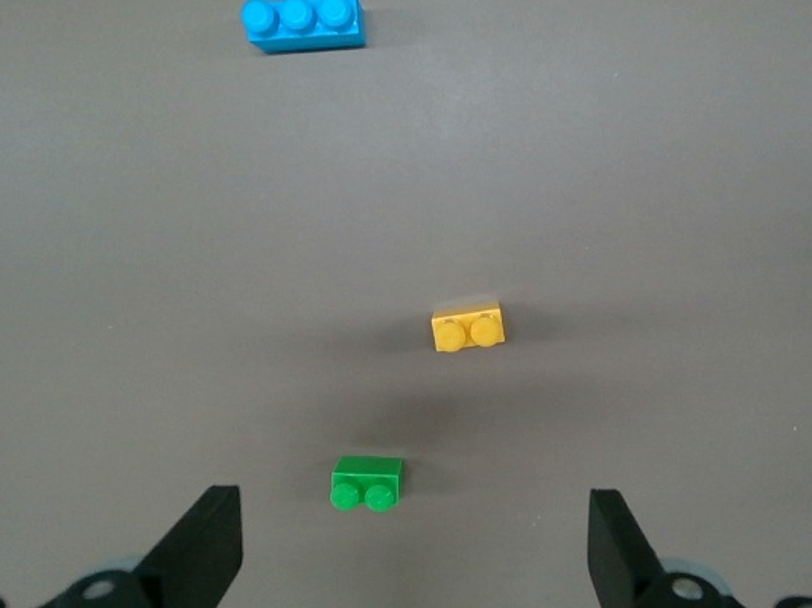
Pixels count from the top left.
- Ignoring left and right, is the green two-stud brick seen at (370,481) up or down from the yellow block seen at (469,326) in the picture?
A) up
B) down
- B)
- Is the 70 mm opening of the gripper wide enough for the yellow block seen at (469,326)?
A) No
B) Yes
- B)
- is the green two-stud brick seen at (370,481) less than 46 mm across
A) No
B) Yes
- A)
